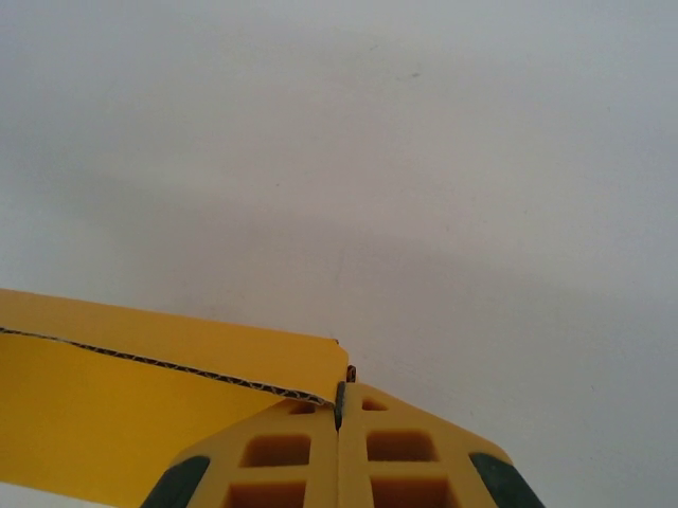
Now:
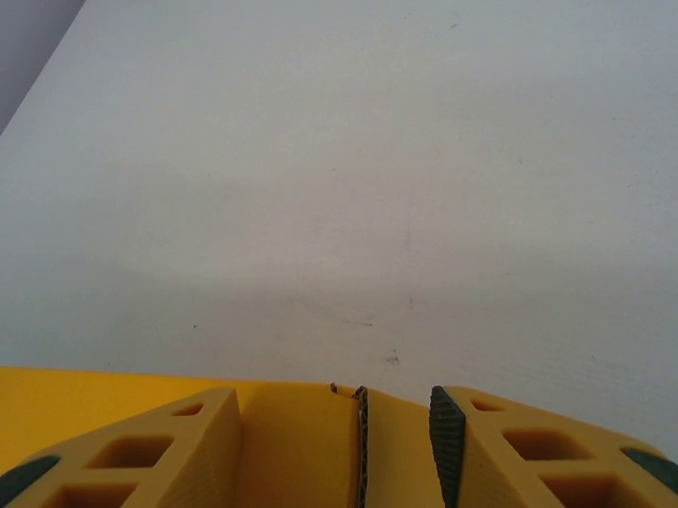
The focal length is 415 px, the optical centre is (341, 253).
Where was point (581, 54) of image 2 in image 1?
[518, 141]
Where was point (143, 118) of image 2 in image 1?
[61, 49]
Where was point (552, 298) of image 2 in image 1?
[452, 357]
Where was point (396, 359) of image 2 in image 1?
hidden
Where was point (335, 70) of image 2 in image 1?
[296, 74]
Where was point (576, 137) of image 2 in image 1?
[499, 217]
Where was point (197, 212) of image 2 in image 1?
[120, 186]
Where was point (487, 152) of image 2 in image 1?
[425, 209]
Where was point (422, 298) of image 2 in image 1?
[343, 335]
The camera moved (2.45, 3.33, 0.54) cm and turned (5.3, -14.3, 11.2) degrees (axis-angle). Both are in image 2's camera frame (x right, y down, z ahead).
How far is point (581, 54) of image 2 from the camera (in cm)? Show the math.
Match in image 1: (518, 141)
Lens distortion: small
Corrected for the turn = (518, 141) rotated by (-5.3, 14.3, -11.2) degrees = (624, 121)
Parallax in y = 121 − 54 = 67 px
Pixels from centre = 121 − 253 = -132 px
Depth = (focal length × move down − pixels from centre × move ahead) ÷ parallax = (415 × 3.33 − (-132) × 0.54) ÷ 67 = (1381.95 − (-71.28)) ÷ 67 = 1453.23 ÷ 67 = 21.7 cm
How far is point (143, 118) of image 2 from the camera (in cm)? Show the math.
Match in image 1: (61, 49)
Lens distortion: small
Corrected for the turn = (61, 49) rotated by (-5.3, 14.3, -11.2) degrees = (174, 156)
Parallax in y = 156 − 118 = 38 px
Pixels from centre = 156 − 253 = -97 px
Depth = (focal length × move down − pixels from centre × move ahead) ÷ parallax = (415 × 3.33 − (-97) × 0.54) ÷ 38 = (1381.95 − (-52.38)) ÷ 38 = 1434.33 ÷ 38 = 37.7 cm
